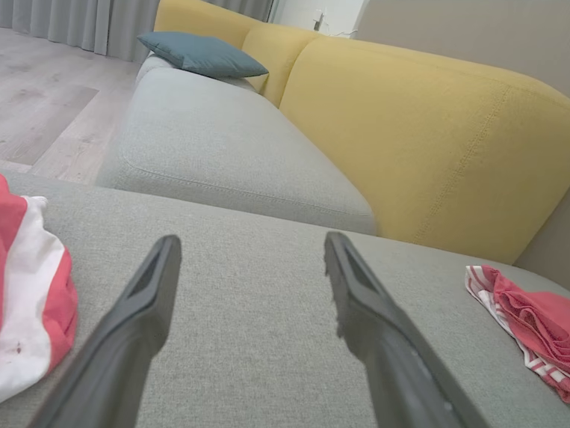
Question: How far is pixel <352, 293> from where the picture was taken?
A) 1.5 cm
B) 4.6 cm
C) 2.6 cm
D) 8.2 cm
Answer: D

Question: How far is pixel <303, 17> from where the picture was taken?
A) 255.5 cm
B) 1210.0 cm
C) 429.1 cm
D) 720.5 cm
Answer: A

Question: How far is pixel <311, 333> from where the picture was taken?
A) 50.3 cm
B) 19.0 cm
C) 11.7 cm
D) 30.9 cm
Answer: D

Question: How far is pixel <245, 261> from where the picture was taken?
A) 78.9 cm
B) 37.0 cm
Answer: B

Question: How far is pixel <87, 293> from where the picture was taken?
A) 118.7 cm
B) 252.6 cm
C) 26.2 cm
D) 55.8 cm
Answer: C

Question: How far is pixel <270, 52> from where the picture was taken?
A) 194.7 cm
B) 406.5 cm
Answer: A

